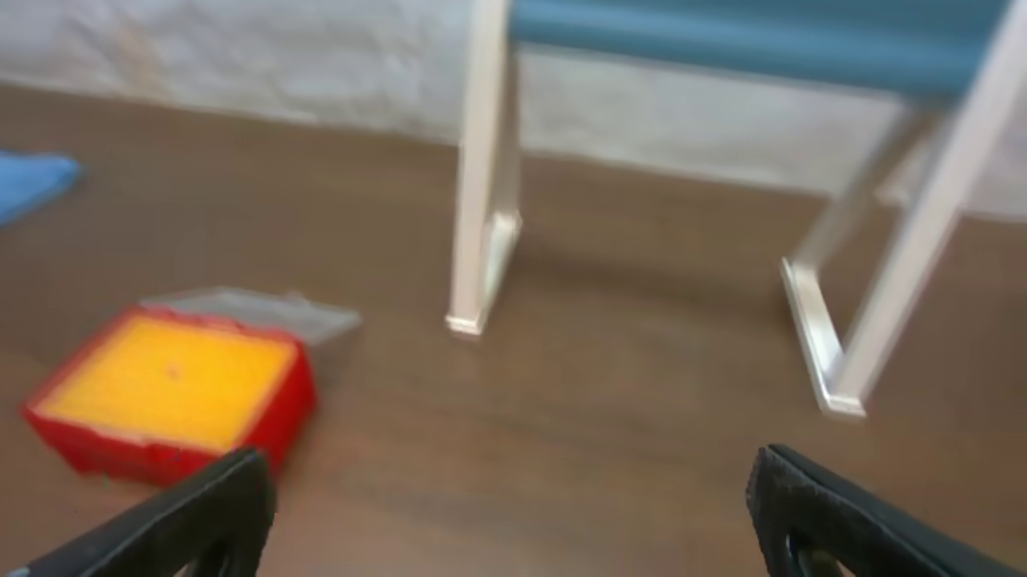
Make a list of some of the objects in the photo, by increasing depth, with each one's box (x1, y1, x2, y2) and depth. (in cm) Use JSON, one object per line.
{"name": "blue cloth", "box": [510, 0, 1008, 101], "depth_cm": 27.9}
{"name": "red and yellow box", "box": [24, 308, 316, 484], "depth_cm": 29.2}
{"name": "clear plastic piece", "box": [141, 287, 363, 346], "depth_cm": 41.1}

